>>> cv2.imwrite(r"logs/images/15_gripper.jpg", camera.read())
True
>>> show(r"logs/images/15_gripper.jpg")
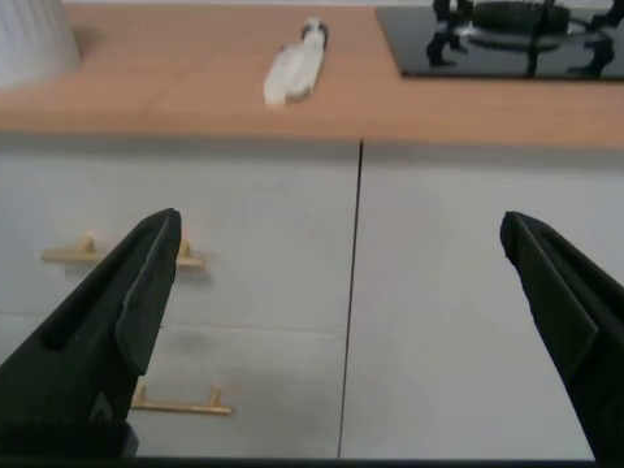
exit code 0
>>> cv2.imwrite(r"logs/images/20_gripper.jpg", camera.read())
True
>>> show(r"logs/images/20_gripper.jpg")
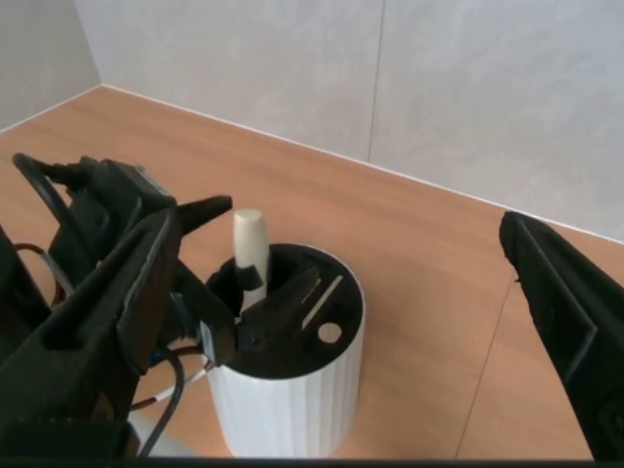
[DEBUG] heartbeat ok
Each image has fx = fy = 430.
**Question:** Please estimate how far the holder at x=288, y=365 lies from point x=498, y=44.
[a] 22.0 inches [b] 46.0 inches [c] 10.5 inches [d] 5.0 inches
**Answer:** [a]

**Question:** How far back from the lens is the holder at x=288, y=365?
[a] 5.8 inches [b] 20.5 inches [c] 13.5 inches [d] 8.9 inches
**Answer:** [c]

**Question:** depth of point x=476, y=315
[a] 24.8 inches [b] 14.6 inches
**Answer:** [a]

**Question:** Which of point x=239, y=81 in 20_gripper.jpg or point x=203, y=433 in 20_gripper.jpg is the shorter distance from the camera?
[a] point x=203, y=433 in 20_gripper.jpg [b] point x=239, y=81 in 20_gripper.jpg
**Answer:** [a]

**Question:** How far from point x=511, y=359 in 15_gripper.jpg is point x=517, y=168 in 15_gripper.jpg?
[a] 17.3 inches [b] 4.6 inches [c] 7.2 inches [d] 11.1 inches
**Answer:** [d]

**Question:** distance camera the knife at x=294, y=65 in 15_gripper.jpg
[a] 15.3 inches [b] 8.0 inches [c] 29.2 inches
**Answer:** [a]

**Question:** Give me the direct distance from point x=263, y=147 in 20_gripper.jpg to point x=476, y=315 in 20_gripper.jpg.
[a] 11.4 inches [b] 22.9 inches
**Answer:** [b]

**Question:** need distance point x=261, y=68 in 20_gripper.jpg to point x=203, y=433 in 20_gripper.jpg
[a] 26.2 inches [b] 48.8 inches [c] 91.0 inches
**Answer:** [a]

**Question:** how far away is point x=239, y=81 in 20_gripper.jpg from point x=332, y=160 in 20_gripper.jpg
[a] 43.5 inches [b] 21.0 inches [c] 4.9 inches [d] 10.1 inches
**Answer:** [d]

